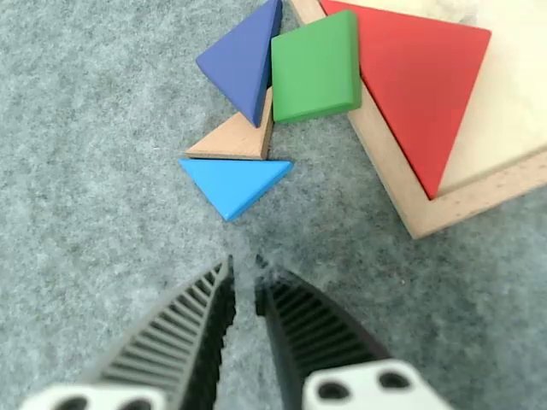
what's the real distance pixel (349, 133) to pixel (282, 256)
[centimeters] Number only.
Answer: 5.8
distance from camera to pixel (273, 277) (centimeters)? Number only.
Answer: 12.2
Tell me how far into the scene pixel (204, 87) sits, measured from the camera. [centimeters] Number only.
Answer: 18.2
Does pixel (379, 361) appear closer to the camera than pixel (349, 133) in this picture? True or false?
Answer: True
